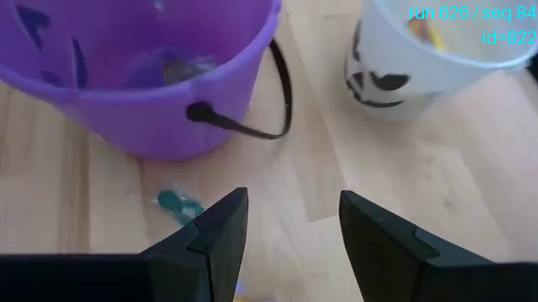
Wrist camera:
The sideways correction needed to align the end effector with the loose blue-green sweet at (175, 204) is 10cm left.
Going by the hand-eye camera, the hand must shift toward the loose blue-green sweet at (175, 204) down.
